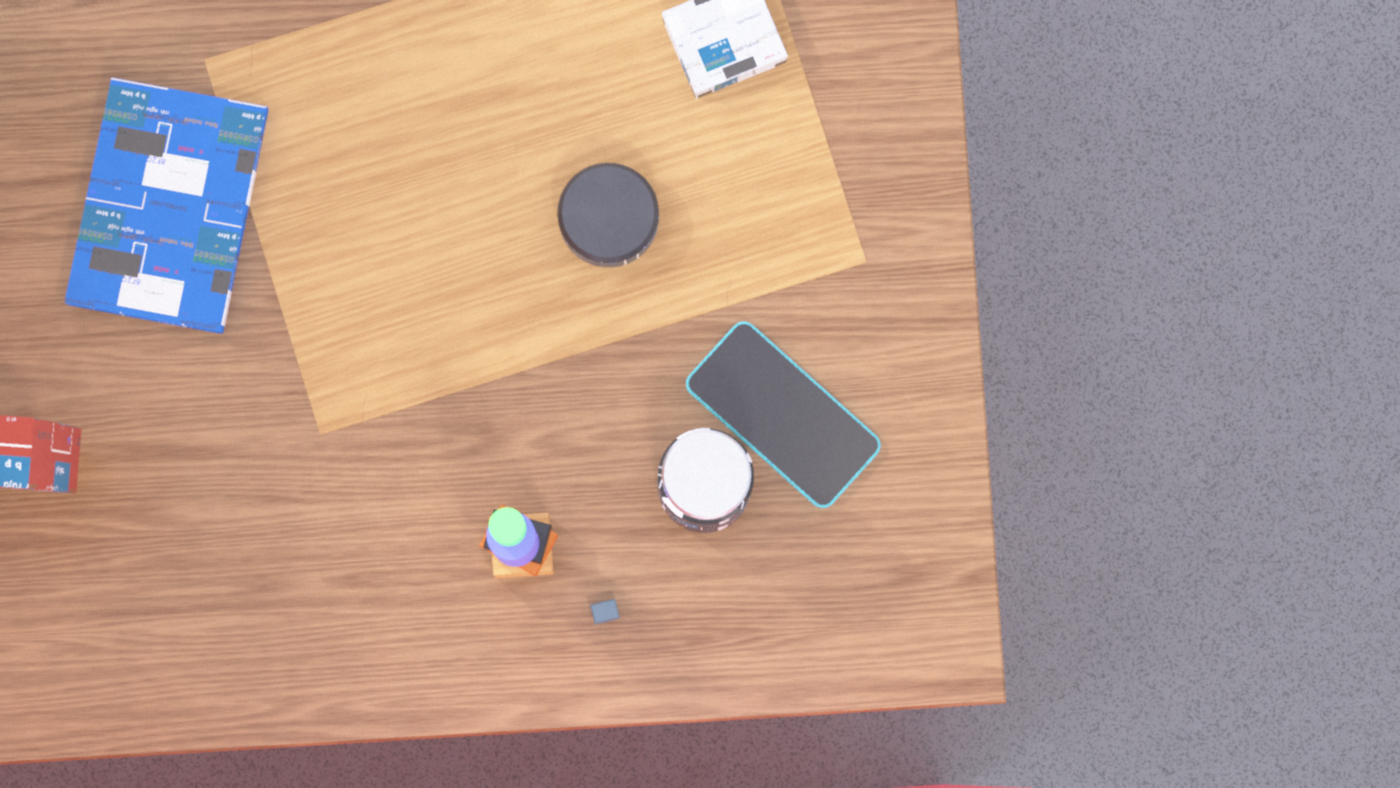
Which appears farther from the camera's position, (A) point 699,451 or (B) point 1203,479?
(B) point 1203,479

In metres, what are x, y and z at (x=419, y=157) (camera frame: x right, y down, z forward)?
(-0.237, -0.200, 2.909)

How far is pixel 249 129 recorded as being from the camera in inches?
114.03

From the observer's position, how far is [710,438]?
2.764 meters

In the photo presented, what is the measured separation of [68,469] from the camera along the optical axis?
9.090 ft

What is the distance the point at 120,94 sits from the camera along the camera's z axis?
114.10 inches

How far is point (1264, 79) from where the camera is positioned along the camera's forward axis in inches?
147.69

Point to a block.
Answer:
[605,611]

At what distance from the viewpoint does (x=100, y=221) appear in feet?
9.469

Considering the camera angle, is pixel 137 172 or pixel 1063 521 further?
pixel 1063 521

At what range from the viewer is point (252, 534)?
2.874 m

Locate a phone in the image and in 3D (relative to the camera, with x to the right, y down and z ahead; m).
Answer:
[783,414], at (0.070, 0.017, 2.882)

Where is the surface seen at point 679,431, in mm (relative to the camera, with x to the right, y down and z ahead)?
(-17, 32, 2887)

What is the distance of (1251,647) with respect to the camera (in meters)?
3.683

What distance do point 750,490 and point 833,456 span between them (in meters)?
0.125

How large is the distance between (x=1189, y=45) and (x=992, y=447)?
0.493 m

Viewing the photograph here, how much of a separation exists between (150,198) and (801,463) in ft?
1.937

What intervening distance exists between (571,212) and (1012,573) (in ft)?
3.256
